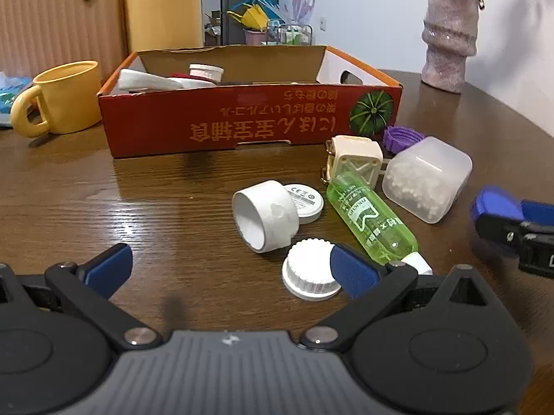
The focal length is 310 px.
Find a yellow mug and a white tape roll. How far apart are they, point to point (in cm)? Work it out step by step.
Yellow mug: at (66, 90), depth ≈ 34.0 cm
White tape roll: at (264, 208), depth ≈ 18.3 cm
Offset in the image plane ≈ 25.8 cm
Depth offset = 34.0 − 18.3 = 15.7 cm
Straight-line distance = √(offset in the image plane² + depth offset²) = √(25.8² + 15.7²) = 30.2 cm
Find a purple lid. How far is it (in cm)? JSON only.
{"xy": [398, 138], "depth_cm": 31.5}
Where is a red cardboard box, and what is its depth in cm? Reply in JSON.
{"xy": [338, 95], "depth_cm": 30.1}
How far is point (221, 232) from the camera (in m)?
0.225
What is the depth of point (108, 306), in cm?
7.0
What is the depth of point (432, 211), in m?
0.216
